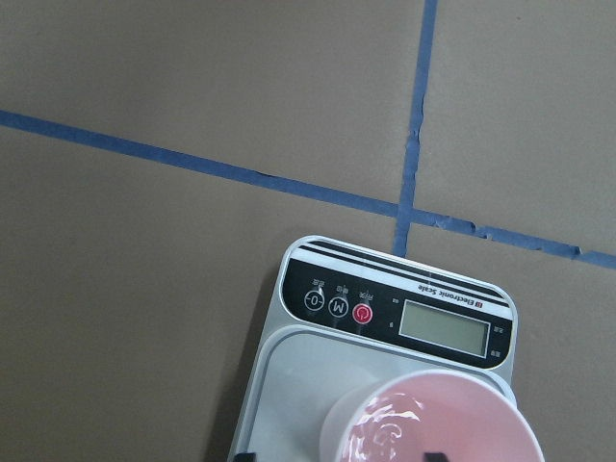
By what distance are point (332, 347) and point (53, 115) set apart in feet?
0.753

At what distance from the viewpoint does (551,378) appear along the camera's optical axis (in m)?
0.292

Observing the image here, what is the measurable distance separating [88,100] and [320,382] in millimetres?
232

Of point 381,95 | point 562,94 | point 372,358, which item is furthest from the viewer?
point 562,94

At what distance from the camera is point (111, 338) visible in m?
0.261

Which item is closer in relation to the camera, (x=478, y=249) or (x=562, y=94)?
(x=478, y=249)

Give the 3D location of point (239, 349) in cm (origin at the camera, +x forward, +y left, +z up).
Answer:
(26.9, 4.2, -7.0)

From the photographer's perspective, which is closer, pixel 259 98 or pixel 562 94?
pixel 259 98

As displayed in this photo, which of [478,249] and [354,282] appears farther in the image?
[478,249]

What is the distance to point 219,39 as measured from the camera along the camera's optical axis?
317 millimetres

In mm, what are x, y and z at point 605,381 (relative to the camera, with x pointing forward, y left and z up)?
(296, -198, -99)

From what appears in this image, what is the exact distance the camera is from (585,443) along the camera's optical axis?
0.285 metres

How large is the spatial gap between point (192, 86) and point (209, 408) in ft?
0.684

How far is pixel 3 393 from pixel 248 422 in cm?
13.8

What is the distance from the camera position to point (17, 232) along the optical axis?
26.8 cm

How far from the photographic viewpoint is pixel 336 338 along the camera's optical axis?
9.98 inches

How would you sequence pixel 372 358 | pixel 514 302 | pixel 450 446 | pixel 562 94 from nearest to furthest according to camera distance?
1. pixel 450 446
2. pixel 372 358
3. pixel 514 302
4. pixel 562 94

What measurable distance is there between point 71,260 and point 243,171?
117 mm

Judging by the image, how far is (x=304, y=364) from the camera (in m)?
0.248

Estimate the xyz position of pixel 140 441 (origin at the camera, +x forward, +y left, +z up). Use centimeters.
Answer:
(25.0, 9.4, -11.6)

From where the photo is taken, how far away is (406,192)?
30.8cm

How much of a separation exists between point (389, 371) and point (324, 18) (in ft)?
0.829

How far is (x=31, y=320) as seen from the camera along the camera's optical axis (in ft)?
0.845
